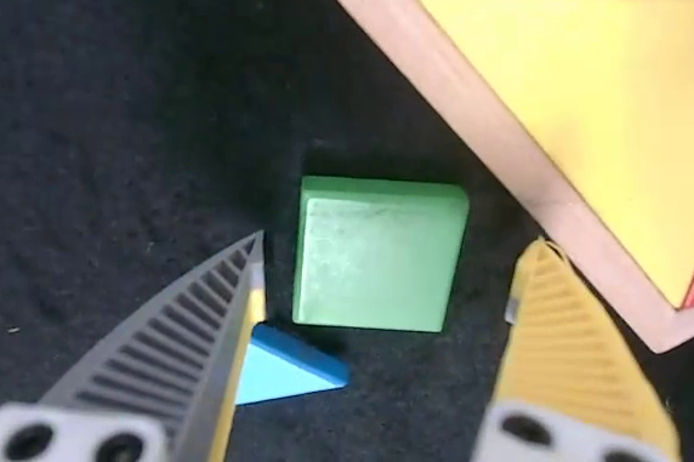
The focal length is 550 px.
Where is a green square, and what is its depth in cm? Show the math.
Position in the image: (379, 254)
Opposite edges: (296, 249), (458, 259)
Size in pixels = sqrt((458 - 296)**2 + (259 - 249)**2) = 162 px
True size ~ 3.5 cm
Distance from the camera = focal length * true size / size in pixels = 550 * 3.5 / 162 = 11.9 cm
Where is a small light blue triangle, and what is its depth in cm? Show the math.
Position in the image: (288, 365)
Opposite edges: (283, 332), (294, 396)
Size in pixels = sqrt((294 - 283)**2 + (396 - 332)**2) = 65 px
True size ~ 1.5 cm
Distance from the camera = focal length * true size / size in pixels = 550 * 1.5 / 65 = 12.7 cm
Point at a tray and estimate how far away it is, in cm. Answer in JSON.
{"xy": [468, 110], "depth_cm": 10.9}
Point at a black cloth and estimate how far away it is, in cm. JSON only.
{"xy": [104, 98], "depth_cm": 11.3}
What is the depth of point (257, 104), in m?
0.114
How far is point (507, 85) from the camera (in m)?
0.109
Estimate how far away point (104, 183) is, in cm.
12.1
